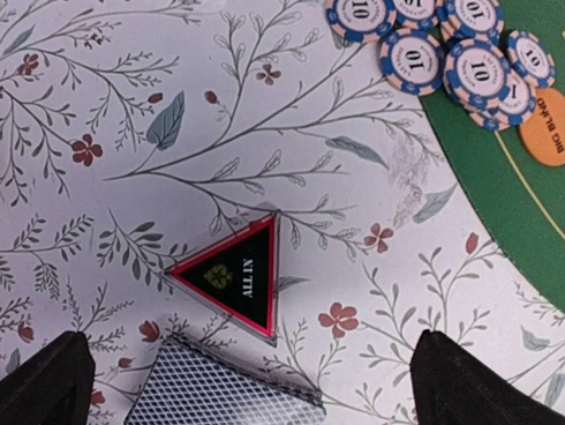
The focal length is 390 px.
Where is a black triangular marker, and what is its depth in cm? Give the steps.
Location: (232, 273)
Endpoints: (170, 277), (277, 277)
Size in the image = 277 - 170 = 107 px
Actual size ≈ 5.4 cm
Depth = focal length × actual size / size in the image = 390 × 5.4 / 107 = 19.7 cm
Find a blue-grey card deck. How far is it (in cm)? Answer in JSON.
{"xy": [226, 402], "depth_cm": 16.1}
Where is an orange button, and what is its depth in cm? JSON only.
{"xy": [549, 127], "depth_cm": 18.6}
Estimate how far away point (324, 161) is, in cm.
19.8
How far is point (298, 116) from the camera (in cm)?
20.3
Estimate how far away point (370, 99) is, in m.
0.202
